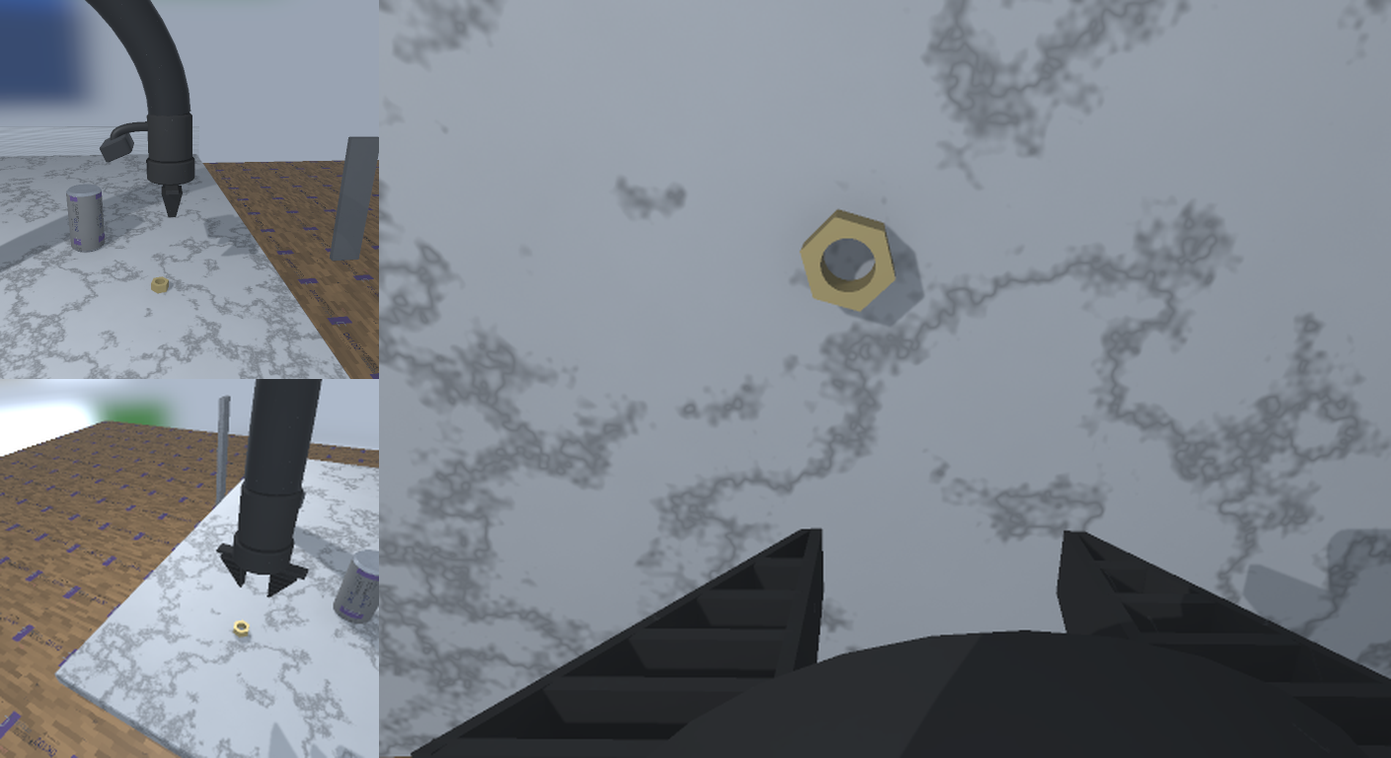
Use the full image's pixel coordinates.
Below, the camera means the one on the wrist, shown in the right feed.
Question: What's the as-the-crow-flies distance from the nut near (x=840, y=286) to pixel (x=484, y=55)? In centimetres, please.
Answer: Around 11.9 centimetres.

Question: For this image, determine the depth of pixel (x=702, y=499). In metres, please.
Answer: Approximately 0.261 metres.

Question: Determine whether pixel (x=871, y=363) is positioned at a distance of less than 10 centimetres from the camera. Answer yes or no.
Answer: no

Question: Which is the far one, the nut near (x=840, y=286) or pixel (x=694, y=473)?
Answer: I'd go with pixel (x=694, y=473).

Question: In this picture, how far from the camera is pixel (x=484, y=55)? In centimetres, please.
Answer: I'd say 20.3 centimetres.

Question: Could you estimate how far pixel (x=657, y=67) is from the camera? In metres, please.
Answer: Estimated at 0.204 metres.

